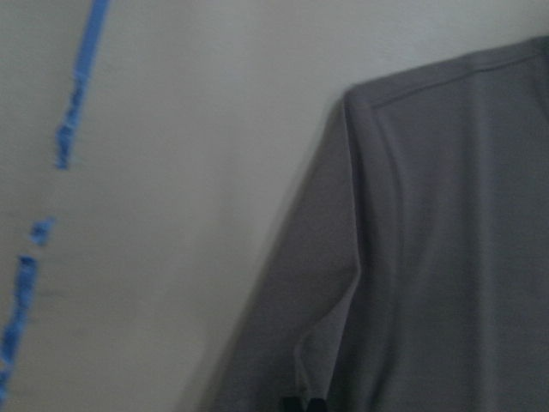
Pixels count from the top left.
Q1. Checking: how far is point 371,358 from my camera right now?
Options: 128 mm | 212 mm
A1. 212 mm

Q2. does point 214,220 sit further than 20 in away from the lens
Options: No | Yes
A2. No

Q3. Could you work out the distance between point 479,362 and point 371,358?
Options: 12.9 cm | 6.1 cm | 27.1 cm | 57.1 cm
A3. 6.1 cm

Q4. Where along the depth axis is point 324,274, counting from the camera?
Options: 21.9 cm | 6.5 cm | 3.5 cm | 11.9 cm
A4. 21.9 cm

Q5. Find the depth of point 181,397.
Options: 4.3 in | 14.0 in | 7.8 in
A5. 7.8 in

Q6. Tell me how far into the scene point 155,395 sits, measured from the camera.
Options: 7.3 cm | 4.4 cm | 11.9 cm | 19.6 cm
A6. 19.6 cm

